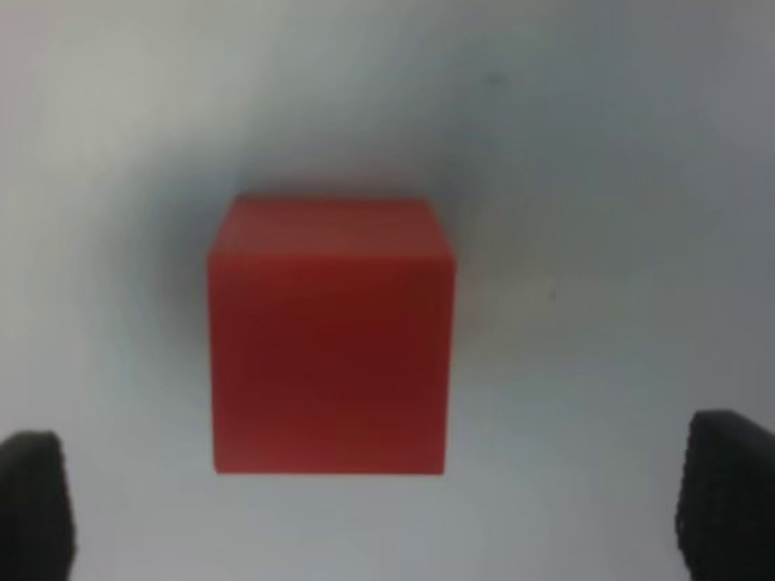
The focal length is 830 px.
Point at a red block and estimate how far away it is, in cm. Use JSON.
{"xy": [331, 291], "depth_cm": 13.2}
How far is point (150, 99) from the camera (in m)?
0.162
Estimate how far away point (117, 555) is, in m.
0.187
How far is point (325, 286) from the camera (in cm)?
13.1
